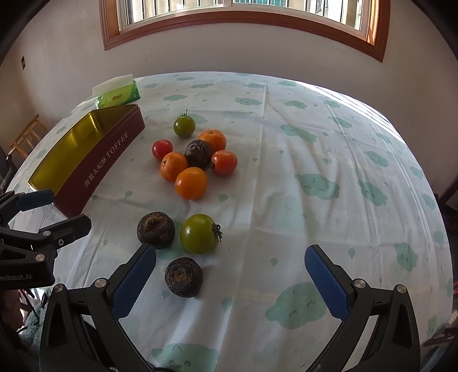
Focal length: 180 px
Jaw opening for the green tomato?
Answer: Roughly 3.7 centimetres
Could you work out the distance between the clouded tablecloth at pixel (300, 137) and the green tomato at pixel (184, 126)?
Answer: Roughly 19.8 centimetres
